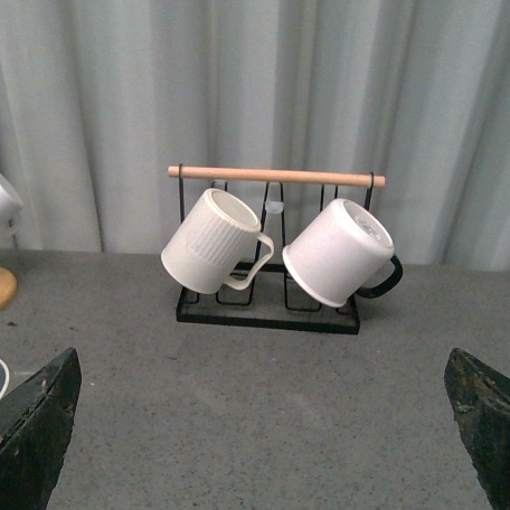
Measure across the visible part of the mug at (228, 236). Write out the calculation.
True size: about 11.6 cm
Edges: (191, 290), (249, 207)
Apparent size = sqrt((249 - 191)^2 + (290 - 207)^2) = 101 px
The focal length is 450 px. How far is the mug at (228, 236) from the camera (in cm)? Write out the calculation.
Depth = focal length * true size / apparent size = 450 * 11.6 / 101 = 51.7 cm
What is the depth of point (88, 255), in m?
0.696
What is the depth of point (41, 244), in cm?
70.9
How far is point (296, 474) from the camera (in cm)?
37.8
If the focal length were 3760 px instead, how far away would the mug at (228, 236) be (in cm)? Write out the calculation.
Depth = focal length * true size / apparent size = 3760 * 11.6 / 101 = 431.8 cm
